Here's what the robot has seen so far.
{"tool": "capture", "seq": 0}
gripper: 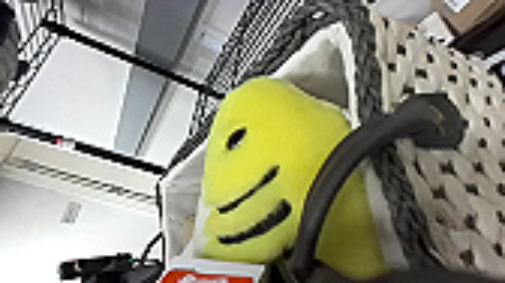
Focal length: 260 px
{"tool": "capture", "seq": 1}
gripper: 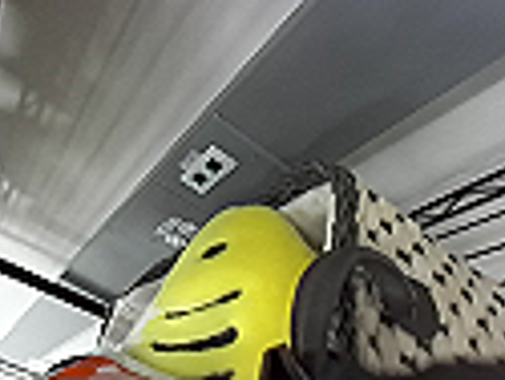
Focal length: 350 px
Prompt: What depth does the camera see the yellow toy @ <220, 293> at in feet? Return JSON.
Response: {"value_ft": 0.6}

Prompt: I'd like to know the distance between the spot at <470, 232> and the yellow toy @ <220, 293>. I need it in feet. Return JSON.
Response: {"value_ft": 1.3}

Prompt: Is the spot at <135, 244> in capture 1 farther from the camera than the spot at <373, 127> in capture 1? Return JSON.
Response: {"value": true}

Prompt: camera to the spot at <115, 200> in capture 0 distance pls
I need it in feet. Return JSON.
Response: {"value_ft": 9.2}

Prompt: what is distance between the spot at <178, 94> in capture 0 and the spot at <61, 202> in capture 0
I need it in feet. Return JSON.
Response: {"value_ft": 7.7}

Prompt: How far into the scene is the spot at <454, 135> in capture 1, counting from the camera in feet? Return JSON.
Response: {"value_ft": 1.2}

